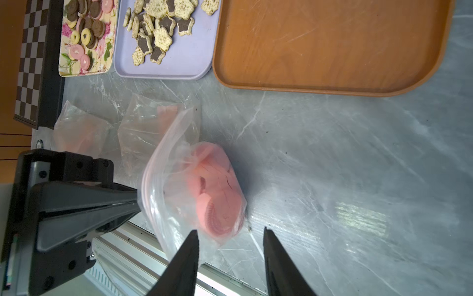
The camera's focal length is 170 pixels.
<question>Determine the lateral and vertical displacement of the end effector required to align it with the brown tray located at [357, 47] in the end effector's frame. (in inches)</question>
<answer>5.0 in to the right, 3.7 in up</answer>
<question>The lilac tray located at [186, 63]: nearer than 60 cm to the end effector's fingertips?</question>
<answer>yes</answer>
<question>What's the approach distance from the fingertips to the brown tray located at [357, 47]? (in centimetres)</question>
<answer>12.9 cm</answer>
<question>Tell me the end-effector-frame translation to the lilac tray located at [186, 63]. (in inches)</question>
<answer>2.8 in to the left, 3.1 in up, 8.7 in forward</answer>
